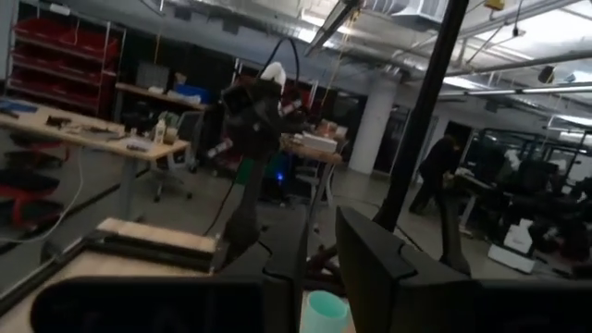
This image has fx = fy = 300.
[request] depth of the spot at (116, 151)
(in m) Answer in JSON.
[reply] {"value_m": 1.829}
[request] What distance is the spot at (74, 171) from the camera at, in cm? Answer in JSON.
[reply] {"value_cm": 318.0}
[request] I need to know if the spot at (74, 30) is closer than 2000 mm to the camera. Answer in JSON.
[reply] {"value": false}
